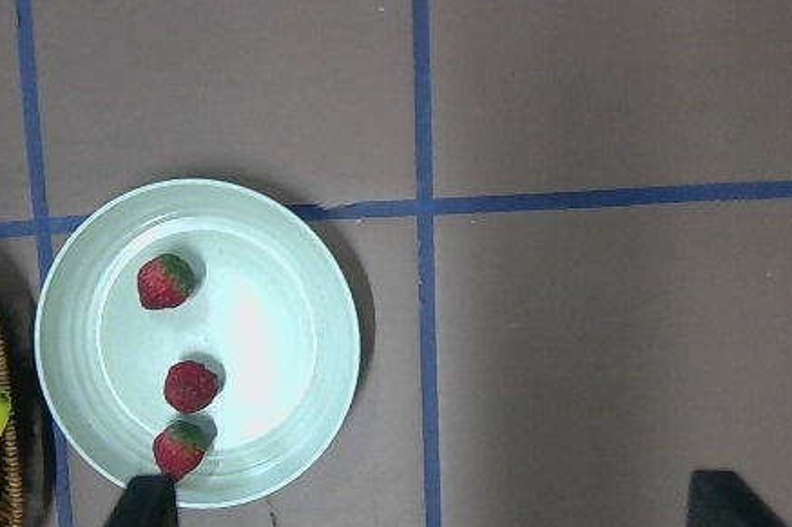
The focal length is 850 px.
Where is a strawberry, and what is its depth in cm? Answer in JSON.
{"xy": [164, 277], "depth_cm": 48.5}
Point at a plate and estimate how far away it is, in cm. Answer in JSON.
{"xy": [269, 314], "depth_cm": 51.0}
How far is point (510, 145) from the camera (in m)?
0.489
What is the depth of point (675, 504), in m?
0.510
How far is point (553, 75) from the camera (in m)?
0.481
